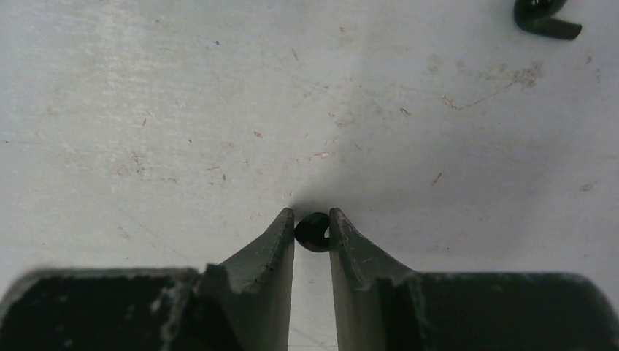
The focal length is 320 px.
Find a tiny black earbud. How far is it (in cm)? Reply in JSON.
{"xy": [312, 232], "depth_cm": 15.2}
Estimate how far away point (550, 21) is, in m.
0.115
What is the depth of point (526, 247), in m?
0.169
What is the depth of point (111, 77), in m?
0.120
